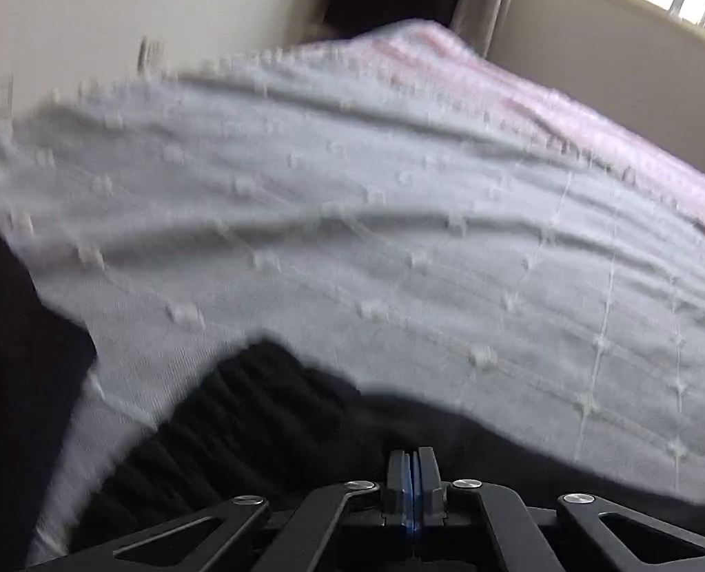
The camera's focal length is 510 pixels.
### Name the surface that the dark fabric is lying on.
A bed with a grey cover

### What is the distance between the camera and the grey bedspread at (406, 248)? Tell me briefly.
From the lens, the grey bedspread at (406, 248) is about 14.1 inches away.

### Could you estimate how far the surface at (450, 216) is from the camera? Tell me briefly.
The distance from the camera to the surface at (450, 216) is 16.1 inches.

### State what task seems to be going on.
Handling or folding black clothing

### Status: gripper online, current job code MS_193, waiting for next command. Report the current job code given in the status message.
MS_193

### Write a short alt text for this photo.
A gripper is held over black fabric on a bed with a grey, tufted cover.

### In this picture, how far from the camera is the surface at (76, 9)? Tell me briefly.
The distance from the camera to the surface at (76, 9) is 35.2 inches.

